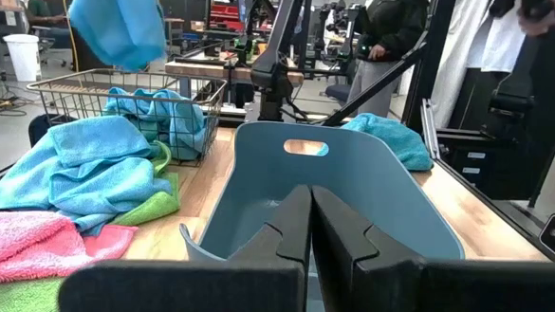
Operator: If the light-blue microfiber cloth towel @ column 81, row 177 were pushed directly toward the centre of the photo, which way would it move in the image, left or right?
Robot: right
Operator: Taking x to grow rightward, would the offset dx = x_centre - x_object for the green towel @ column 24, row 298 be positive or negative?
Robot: positive
